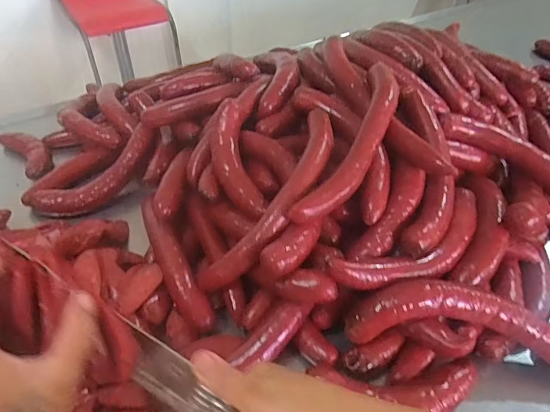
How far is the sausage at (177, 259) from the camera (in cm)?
57.0
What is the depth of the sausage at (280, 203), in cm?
54.9
